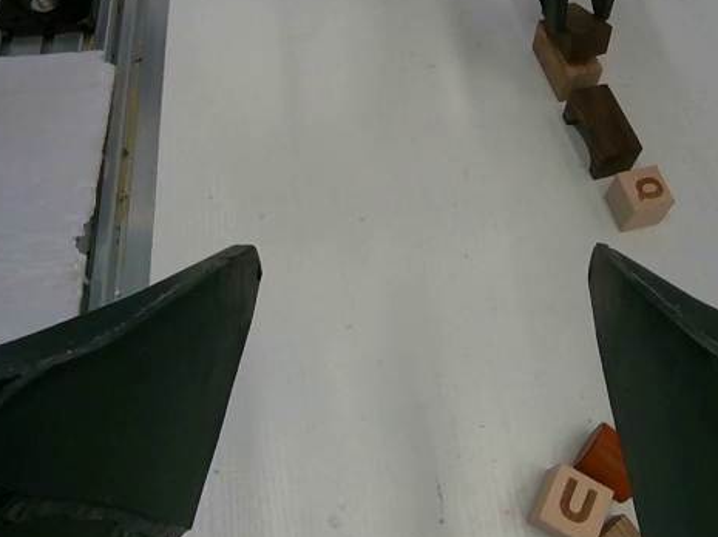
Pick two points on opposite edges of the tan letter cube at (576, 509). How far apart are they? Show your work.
Real size ≈ 3.2 cm
Edges: (541, 492), (602, 522)
Size in the image = √((602 − 541)² + (522 − 492)²) = 68 px
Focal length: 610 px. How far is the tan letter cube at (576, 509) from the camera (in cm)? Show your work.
Distance = focal length × real size ÷ size in the image = 610 × 3.2 ÷ 68 = 28.7 cm
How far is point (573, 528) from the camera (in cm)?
28.9
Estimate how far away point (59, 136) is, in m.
0.415
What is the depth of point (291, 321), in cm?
36.3
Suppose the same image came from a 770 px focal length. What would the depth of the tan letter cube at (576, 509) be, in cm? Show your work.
Distance = focal length × real size ÷ size in the image = 770 × 3.2 ÷ 68 = 36.2 cm
